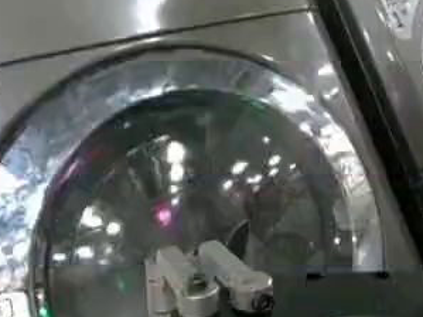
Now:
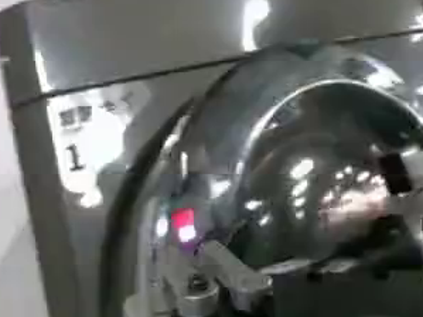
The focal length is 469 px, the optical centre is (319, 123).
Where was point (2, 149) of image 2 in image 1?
out of view
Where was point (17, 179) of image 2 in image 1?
out of view
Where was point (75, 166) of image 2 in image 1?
out of view
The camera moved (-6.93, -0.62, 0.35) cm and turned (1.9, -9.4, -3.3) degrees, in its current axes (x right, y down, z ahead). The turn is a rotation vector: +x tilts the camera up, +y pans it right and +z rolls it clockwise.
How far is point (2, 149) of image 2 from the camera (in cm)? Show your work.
In image 1: out of view, so can't triangulate
Depth by eye ≈ 127.1 cm
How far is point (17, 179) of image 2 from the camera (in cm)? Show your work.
In image 1: out of view, so can't triangulate
Depth by eye ≈ 125.7 cm
